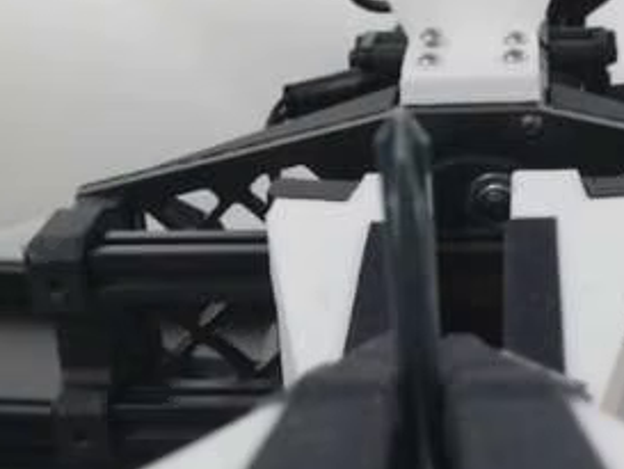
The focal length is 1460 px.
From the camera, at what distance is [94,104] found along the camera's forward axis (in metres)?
0.895

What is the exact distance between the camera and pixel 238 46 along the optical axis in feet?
2.912

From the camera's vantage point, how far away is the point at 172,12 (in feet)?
2.885

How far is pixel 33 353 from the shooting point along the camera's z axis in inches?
30.33

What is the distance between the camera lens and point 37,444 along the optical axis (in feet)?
2.219

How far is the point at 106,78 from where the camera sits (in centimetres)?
89.0
